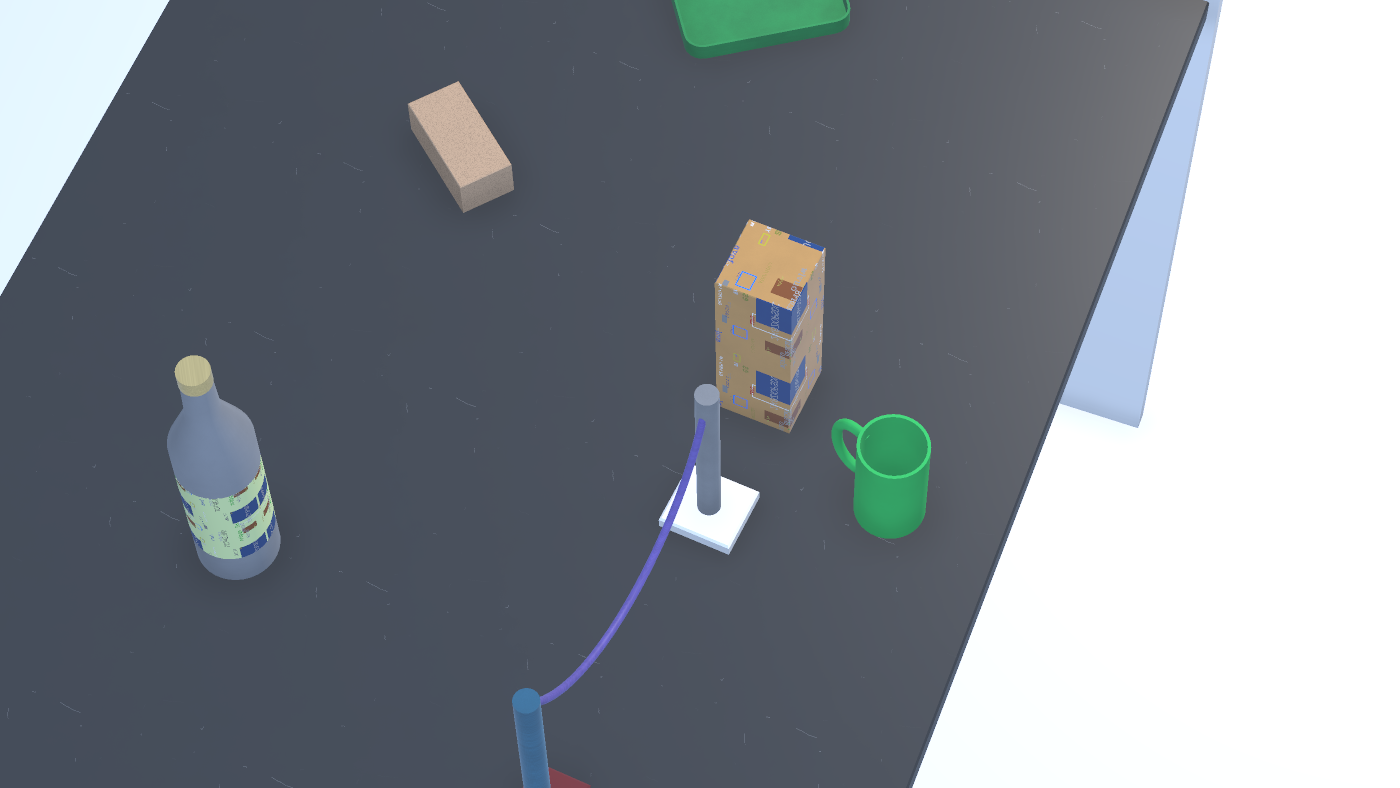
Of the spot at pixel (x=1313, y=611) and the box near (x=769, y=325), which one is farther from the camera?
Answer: the spot at pixel (x=1313, y=611)
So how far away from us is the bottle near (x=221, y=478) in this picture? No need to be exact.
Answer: about 3.0m
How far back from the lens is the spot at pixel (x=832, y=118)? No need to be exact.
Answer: about 3.4m
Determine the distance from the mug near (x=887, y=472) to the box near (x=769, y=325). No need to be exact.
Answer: about 0.2m
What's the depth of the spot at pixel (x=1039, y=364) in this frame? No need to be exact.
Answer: about 3.2m
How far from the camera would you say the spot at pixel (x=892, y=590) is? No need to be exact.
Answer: about 3.1m
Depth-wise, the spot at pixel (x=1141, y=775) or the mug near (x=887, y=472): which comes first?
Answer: the mug near (x=887, y=472)
